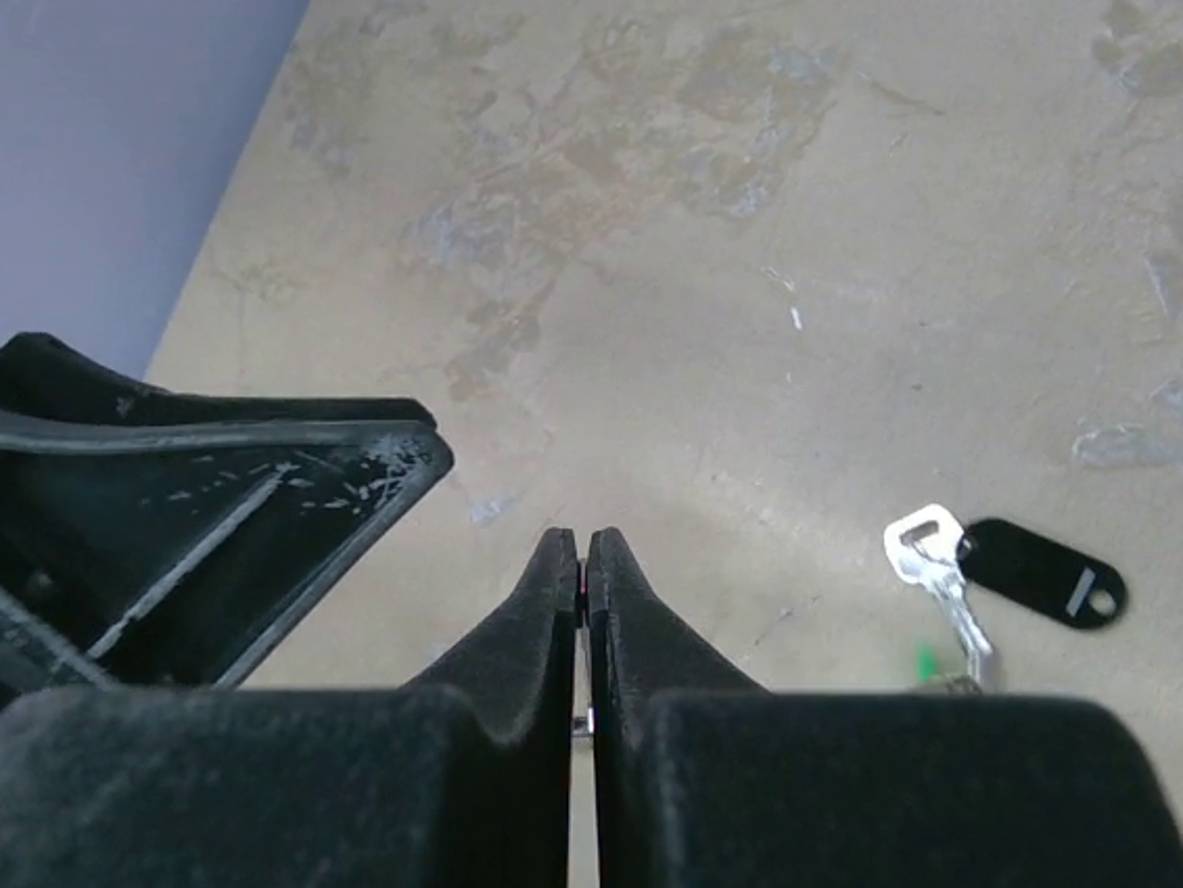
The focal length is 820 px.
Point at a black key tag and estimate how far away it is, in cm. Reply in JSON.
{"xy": [1052, 579], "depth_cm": 24.9}
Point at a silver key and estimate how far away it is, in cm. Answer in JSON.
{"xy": [918, 542], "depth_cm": 27.3}
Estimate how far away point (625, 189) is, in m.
0.367
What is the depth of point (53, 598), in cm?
15.5
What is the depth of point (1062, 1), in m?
0.281
